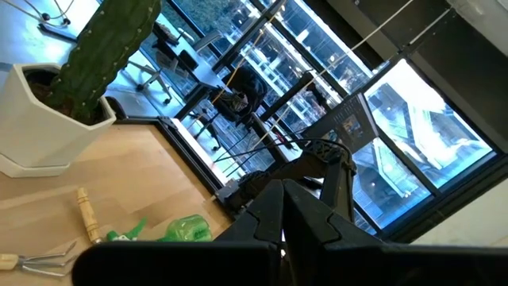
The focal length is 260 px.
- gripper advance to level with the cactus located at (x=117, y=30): 28.6 centimeters
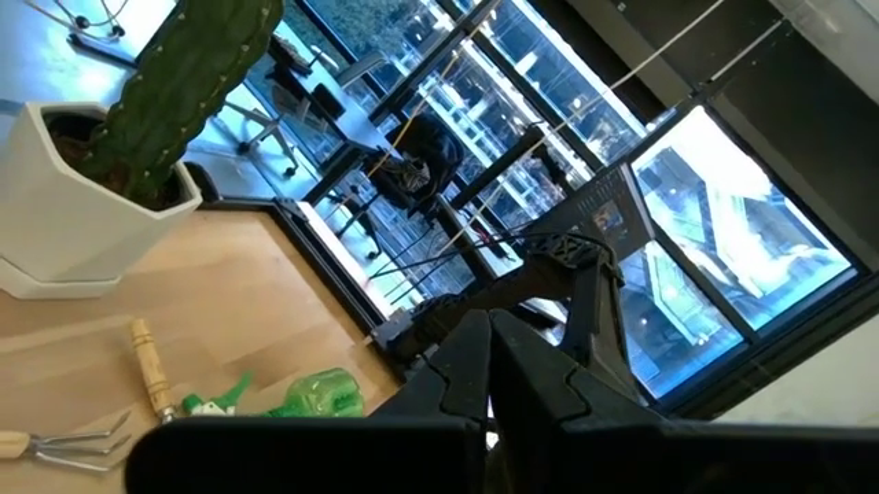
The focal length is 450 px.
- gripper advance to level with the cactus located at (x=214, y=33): 28.7 centimeters
